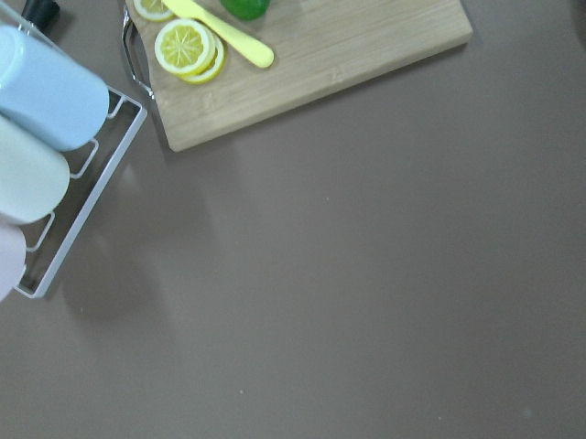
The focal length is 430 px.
[request] What distance is the spot at x=42, y=78 from the camera at (mm)?
[reply] 330
[request] What's the depth to the spot at x=299, y=124 (mm)?
[reply] 449
[request] From this vantage point, how far off is the spot at x=409, y=31 (mm)?
[reply] 435
[request] Depth to the spot at x=490, y=279, please. Measure in mm.
[reply] 408
[request] Could you estimate how far the spot at x=538, y=18 is from the camera (mm)?
[reply] 439
[request] Camera distance of the spot at x=172, y=349 (mm)?
[reply] 429
